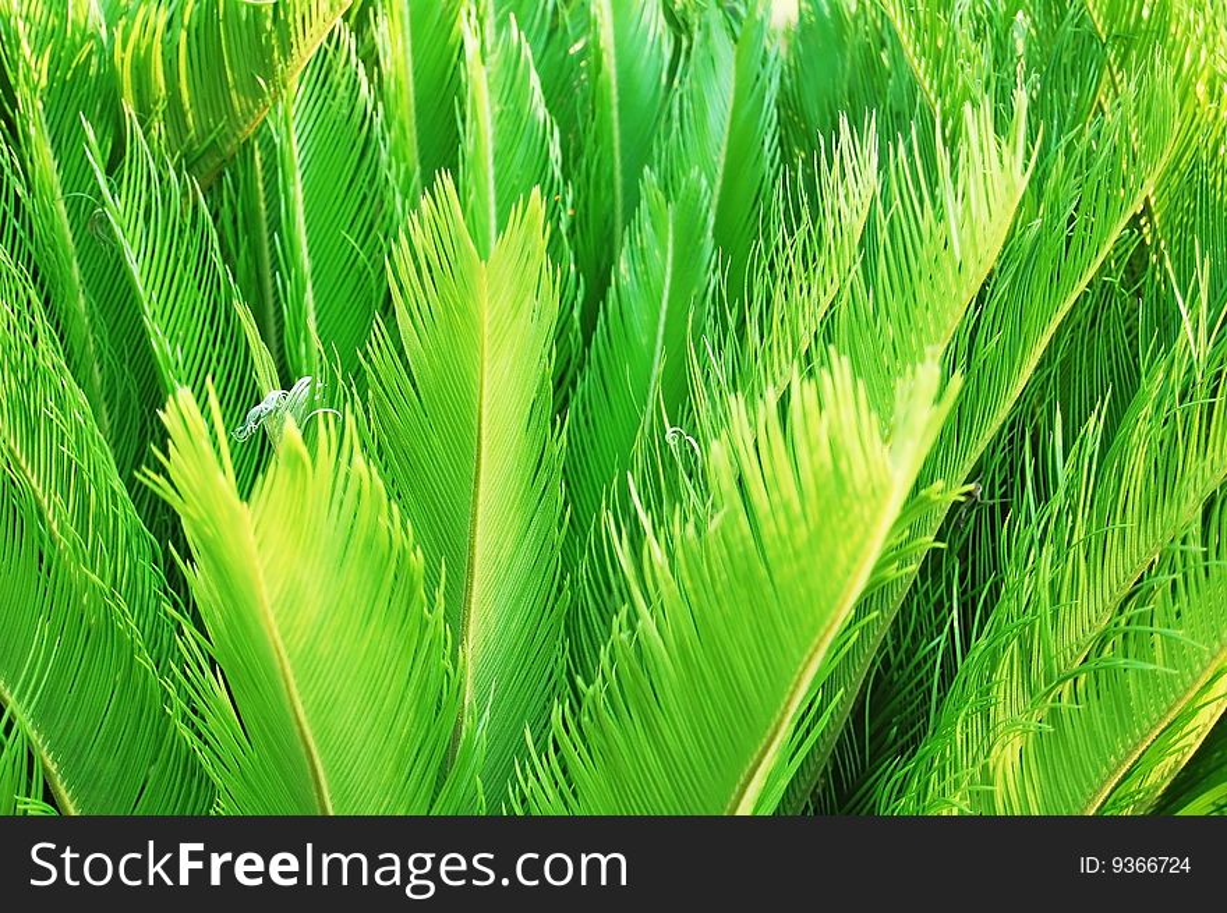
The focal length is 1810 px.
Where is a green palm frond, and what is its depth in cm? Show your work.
Location: (1021, 325)
Endpoints: (792, 799), (1160, 74)
Apparent size = sqrt((1160 - 792)**2 + (799 - 74)**2) = 813 px
Actual size ~ 68.2 cm
Depth = focal length * actual size / apparent size = 1810 * 68.2 / 813 = 151.8 cm
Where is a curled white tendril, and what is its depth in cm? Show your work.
Location: (280, 410)
Endpoints: (232, 434), (322, 385)
Apparent size = sqrt((322 - 232)**2 + (434 - 385)**2) = 102 px
Actual size ~ 8.2 cm
Depth = focal length * actual size / apparent size = 1810 * 8.2 / 102 = 145.5 cm
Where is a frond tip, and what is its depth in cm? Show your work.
Location: (704, 584)
Endpoints: (600, 810), (922, 367)
Apparent size = sqrt((922 - 600)**2 + (810 - 367)**2) = 548 px
Actual size ~ 37.1 cm
Depth = focal length * actual size / apparent size = 1810 * 37.1 / 548 = 122.5 cm
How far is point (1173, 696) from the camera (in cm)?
145.1
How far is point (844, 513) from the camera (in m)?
1.115
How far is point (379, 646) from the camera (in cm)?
129.5
